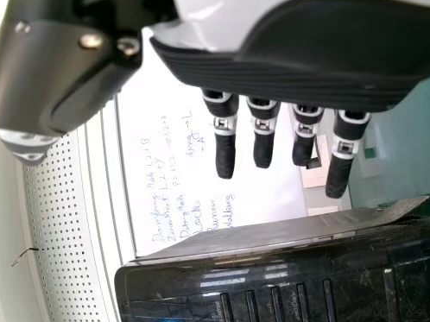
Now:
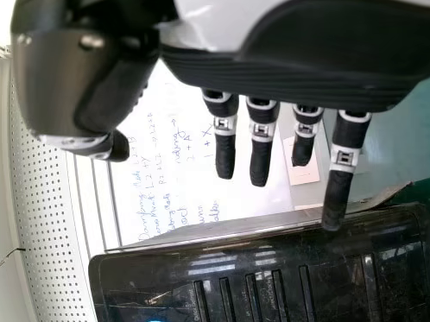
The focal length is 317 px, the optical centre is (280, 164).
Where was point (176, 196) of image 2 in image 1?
[190, 197]
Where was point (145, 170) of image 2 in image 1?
[159, 171]
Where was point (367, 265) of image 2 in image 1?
[387, 278]
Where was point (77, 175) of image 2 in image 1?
[90, 176]
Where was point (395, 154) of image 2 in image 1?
[413, 166]
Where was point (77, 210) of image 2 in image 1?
[90, 211]
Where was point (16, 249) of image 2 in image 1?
[29, 248]
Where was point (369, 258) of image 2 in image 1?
[389, 271]
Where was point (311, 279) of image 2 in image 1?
[334, 291]
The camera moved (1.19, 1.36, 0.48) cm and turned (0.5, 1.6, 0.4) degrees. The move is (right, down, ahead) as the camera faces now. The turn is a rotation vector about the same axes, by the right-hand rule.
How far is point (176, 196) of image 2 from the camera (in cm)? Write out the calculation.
In image 1: (190, 197)
Lens distortion: small
Without the rotation = (190, 197) rotated by (-0.5, -1.6, -0.4) degrees = (181, 201)
Disparity in x = 181 - 176 = 5 px, too small to triangulate
Estimated depth ≈ 77.0 cm
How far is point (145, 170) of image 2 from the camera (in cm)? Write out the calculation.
In image 1: (159, 171)
Lens distortion: too large to triangulate
Estimated depth ≈ 77.2 cm
